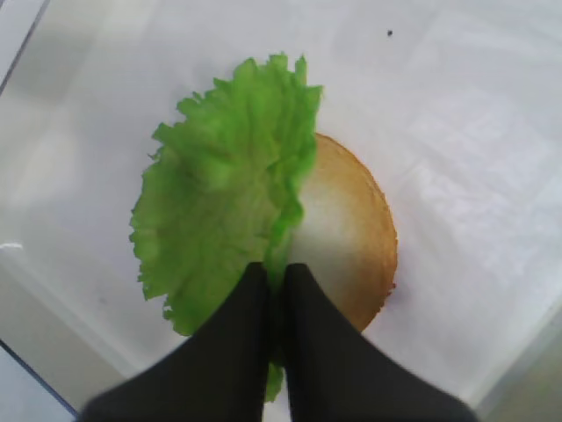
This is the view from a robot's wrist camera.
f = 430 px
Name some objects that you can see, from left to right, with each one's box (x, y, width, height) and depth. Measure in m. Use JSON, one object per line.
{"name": "white paper sheet", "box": [0, 0, 562, 404], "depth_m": 0.164}
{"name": "white tray", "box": [0, 0, 47, 91], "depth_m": 0.217}

